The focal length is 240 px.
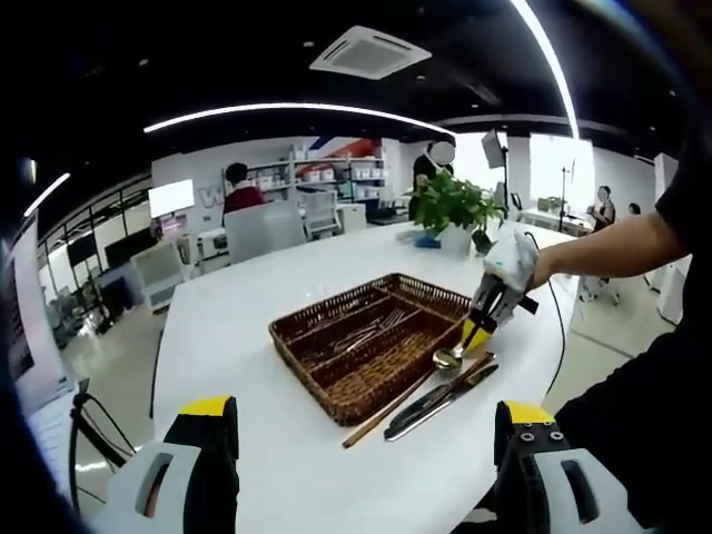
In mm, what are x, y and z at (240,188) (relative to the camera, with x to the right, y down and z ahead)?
(-1187, -917, 1800)

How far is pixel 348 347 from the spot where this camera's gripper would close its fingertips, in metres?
0.302

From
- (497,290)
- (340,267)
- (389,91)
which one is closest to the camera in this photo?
(497,290)

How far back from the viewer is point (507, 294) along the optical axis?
330 millimetres

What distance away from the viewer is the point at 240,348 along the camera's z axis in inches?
17.12

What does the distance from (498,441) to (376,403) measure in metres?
0.234

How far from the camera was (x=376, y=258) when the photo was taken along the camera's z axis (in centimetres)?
90.7

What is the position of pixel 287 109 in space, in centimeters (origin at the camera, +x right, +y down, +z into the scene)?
(-149.2, -325.2, 318.5)

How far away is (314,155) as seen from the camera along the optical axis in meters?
4.487

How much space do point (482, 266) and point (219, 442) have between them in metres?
0.849

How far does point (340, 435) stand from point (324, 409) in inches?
1.92

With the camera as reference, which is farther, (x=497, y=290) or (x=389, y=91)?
(x=389, y=91)

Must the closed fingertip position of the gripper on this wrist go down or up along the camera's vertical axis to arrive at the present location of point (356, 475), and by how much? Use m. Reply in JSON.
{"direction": "down", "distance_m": 0.166}

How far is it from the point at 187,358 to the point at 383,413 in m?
0.436

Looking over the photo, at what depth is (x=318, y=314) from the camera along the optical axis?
19.40 inches

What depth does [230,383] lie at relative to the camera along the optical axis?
1.123 feet

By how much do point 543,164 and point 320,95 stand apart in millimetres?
4027

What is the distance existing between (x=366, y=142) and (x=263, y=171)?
2542 millimetres

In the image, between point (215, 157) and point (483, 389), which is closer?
point (483, 389)

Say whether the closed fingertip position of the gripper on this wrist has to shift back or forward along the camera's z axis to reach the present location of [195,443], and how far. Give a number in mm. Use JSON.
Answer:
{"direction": "back", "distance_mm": 69}

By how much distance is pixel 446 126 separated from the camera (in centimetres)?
394.7

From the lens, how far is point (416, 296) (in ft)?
1.881

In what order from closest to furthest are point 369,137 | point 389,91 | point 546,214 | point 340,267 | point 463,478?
point 463,478 → point 340,267 → point 546,214 → point 389,91 → point 369,137

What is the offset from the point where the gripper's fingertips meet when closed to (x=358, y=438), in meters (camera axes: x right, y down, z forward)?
(-0.011, 0.142, 0.131)

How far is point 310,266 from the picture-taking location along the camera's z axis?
0.874m

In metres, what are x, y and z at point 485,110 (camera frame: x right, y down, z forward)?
(2.135, -3.253, 3.004)
